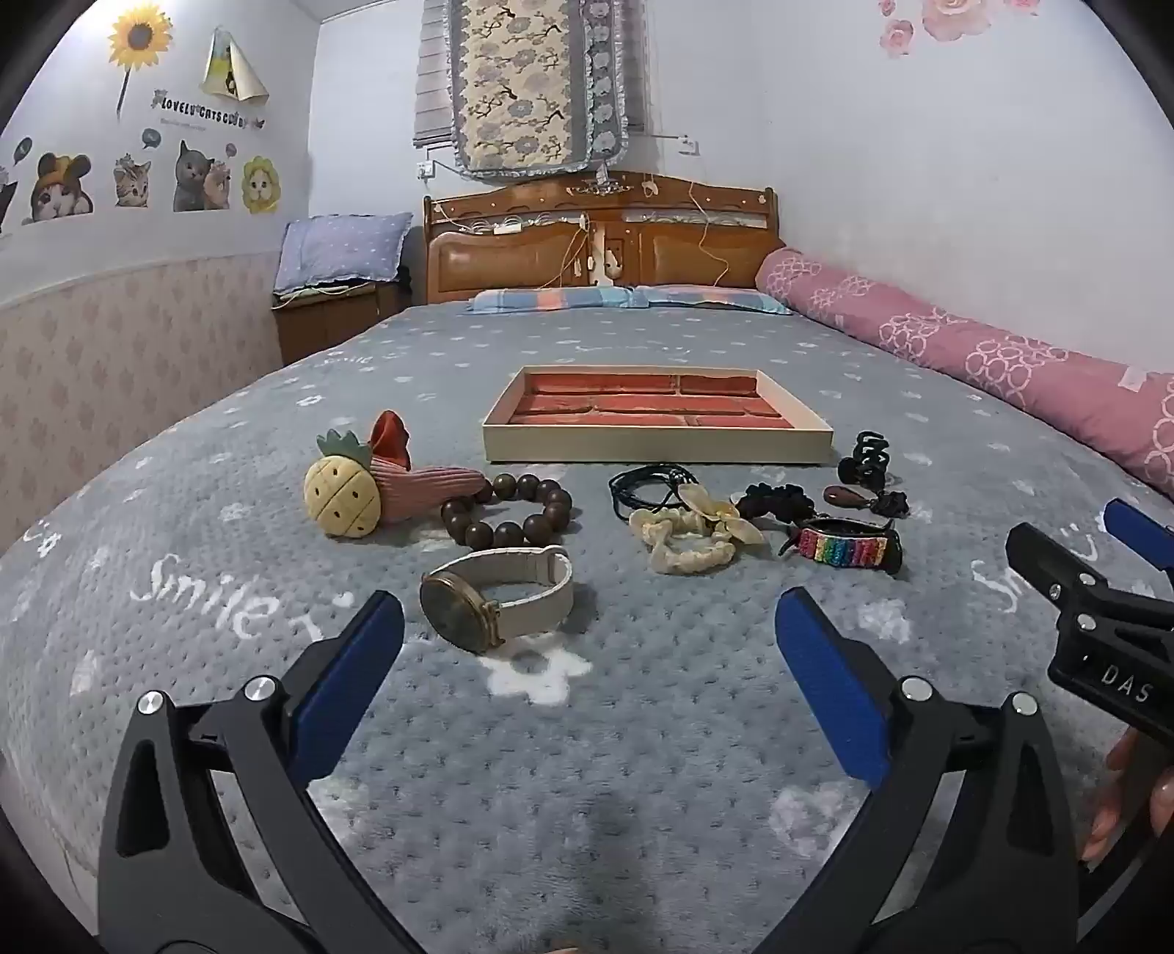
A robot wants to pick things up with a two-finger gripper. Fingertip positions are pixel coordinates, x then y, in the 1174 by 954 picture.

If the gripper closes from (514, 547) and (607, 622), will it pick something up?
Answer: No

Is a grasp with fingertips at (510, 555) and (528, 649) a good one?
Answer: Yes

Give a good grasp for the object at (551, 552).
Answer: [[415, 613], [583, 587]]

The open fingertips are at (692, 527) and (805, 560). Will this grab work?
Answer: No

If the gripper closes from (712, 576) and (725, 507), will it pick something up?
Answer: Yes

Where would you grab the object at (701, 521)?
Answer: [[624, 527], [737, 565]]

